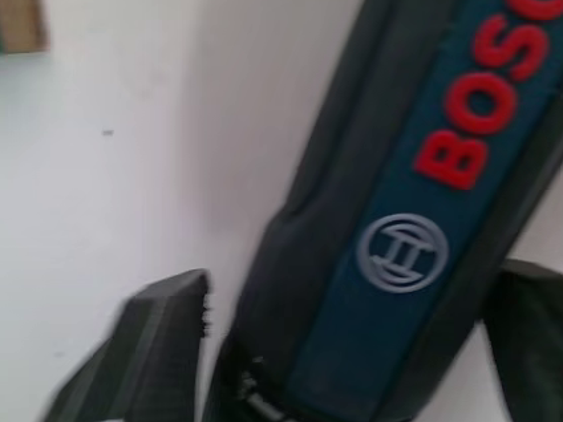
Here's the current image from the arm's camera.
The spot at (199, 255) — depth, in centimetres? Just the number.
11.2

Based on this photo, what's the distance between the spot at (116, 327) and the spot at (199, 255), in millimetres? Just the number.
37

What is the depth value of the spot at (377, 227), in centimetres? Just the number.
7.1

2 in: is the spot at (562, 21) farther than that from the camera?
yes

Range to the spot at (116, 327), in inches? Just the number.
3.0

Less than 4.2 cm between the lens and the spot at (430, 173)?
no

